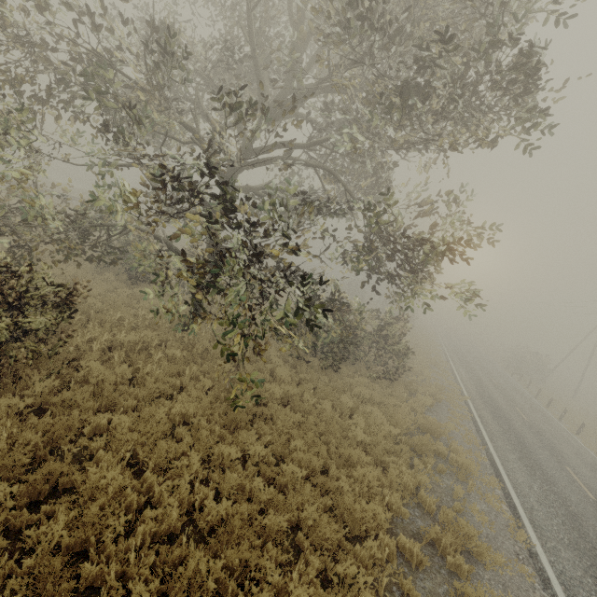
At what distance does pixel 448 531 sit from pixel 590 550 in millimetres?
5235

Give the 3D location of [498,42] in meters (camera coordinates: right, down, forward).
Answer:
(3.62, -4.63, 5.40)

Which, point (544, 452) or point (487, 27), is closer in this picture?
point (487, 27)

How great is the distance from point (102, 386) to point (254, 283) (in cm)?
417

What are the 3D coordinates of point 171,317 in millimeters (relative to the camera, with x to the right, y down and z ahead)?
(-3058, 459, 7168)

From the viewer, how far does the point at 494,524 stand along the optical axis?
811 centimetres

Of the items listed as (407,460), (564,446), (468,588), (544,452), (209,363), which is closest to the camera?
(468,588)

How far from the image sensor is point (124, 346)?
9047mm

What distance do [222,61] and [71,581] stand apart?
12.2 m

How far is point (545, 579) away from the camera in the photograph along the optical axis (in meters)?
6.81

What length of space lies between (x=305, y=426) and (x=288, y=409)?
2.44 feet

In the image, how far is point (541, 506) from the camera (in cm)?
949

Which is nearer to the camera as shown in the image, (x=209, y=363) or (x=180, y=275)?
(x=180, y=275)

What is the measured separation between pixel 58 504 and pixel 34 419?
179cm

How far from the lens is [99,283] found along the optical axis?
1288 cm

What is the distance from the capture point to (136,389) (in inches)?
292

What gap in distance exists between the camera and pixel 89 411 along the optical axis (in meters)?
6.17

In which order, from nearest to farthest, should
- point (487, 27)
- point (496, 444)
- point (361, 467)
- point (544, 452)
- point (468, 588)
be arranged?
point (468, 588) → point (487, 27) → point (361, 467) → point (496, 444) → point (544, 452)

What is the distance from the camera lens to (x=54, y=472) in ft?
15.3

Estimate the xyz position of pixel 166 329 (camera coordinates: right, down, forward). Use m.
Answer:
(-4.94, 1.17, 11.18)

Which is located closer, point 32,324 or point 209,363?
point 32,324
